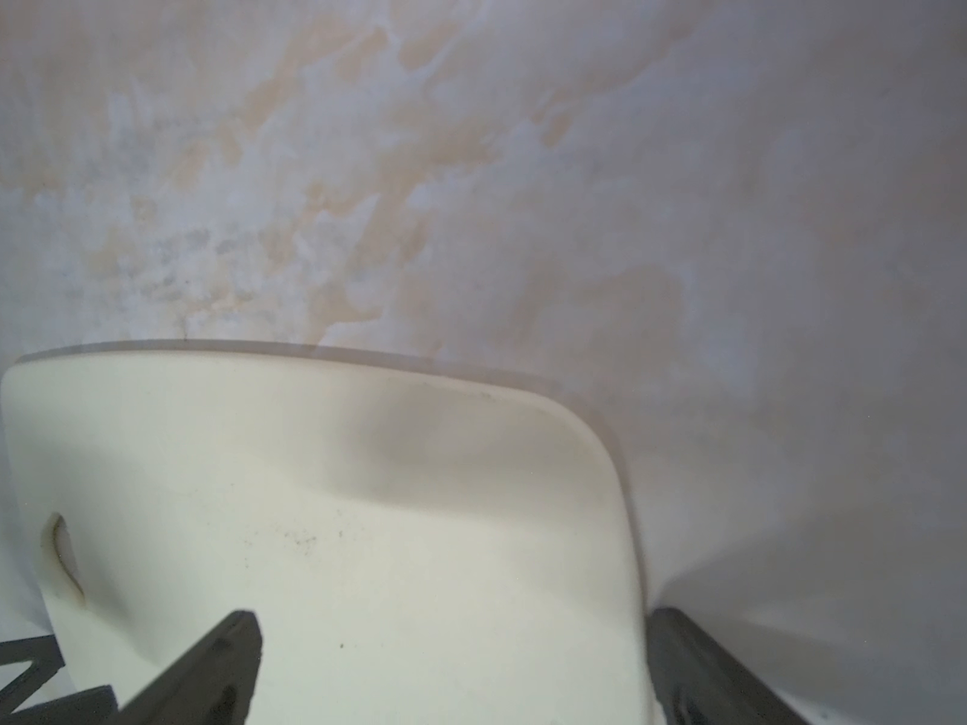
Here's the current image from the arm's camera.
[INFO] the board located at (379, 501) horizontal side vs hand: left
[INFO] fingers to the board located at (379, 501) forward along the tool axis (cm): 2.4
